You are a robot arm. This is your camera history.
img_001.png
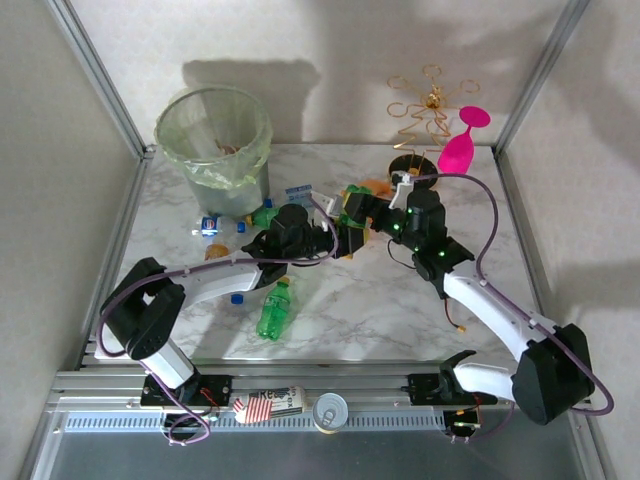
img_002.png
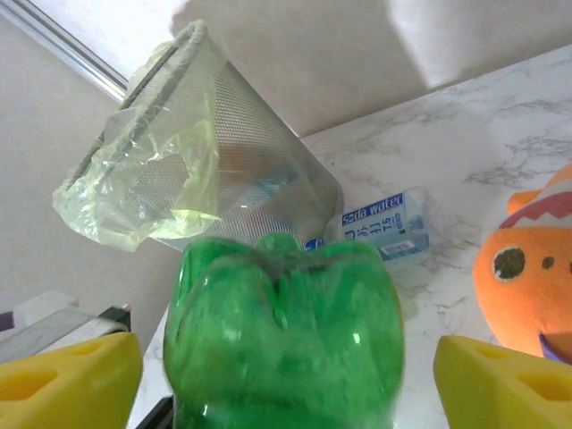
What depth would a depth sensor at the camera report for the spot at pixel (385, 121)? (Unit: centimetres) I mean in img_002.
53.9 centimeters.
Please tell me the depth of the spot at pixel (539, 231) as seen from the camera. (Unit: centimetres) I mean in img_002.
21.9 centimeters.
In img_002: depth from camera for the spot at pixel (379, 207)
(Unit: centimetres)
37.4 centimeters.
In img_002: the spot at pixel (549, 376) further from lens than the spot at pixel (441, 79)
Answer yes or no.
No.
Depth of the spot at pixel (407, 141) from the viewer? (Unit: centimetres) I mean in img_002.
48.3 centimeters.
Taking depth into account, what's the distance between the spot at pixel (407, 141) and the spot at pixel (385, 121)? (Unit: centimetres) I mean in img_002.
7.1 centimeters.
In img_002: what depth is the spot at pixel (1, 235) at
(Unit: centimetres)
58.7 centimeters.
